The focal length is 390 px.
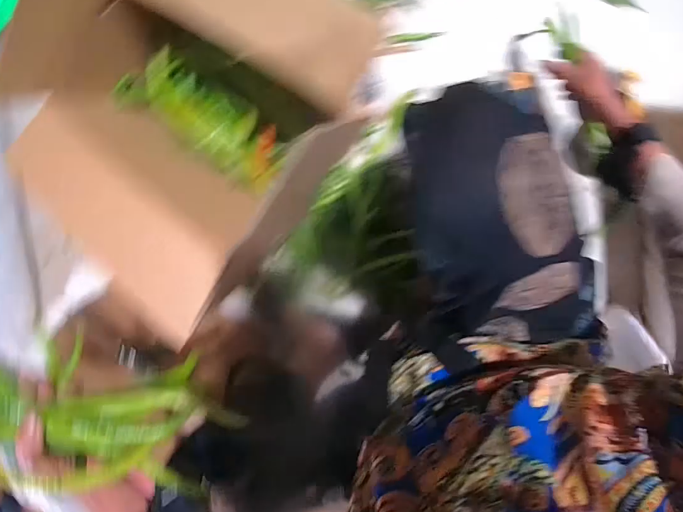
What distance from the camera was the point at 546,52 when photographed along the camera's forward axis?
0.491m

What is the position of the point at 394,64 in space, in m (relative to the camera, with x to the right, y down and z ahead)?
(0.083, -0.282, 0.522)

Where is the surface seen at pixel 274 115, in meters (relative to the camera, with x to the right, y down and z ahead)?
(-0.080, -0.169, 0.440)

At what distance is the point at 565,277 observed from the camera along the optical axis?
9.33 inches

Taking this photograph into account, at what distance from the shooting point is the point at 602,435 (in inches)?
7.08

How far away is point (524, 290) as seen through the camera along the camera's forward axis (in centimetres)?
23.7

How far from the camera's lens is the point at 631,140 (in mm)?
318

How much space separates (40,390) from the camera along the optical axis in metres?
0.240

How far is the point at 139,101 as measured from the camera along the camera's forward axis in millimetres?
468

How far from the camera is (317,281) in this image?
0.710 meters

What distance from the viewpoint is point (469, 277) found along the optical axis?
239 millimetres
